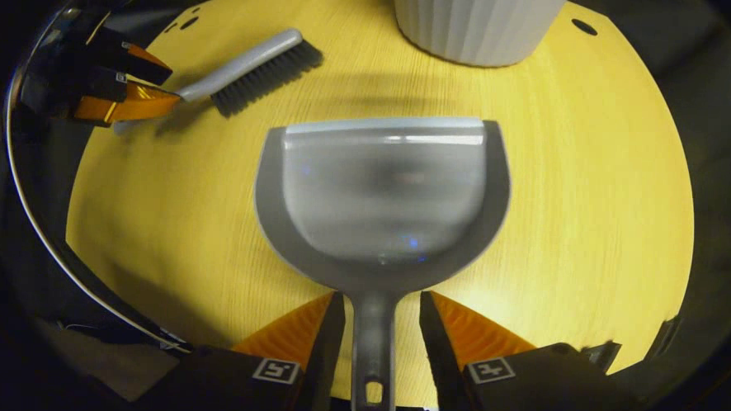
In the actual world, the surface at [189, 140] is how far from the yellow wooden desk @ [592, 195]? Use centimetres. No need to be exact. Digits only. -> 47
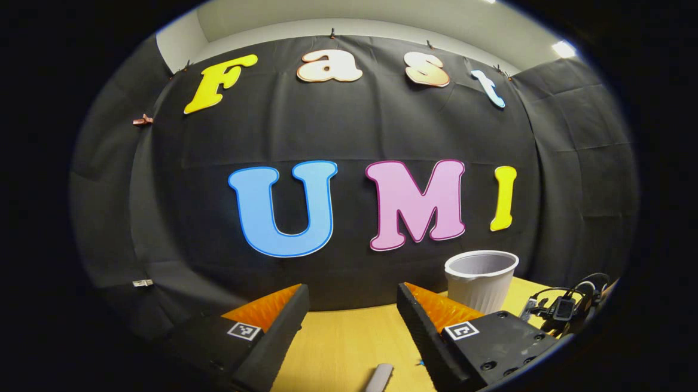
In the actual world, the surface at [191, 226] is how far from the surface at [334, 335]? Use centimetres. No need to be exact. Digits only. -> 66
